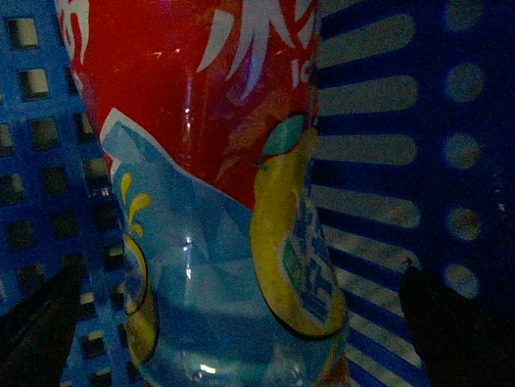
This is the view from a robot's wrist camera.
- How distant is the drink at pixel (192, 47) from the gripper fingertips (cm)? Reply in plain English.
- The gap between the jaw tips and the drink at pixel (192, 47) is about 5.8 centimetres.
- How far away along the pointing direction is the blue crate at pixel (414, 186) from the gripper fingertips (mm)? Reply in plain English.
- The approach depth from the fingertips to the blue crate at pixel (414, 186) is about 11 millimetres.
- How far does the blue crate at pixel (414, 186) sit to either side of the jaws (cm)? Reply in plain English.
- The off-center distance of the blue crate at pixel (414, 186) from the gripper centerline is 4.6 centimetres to the right.
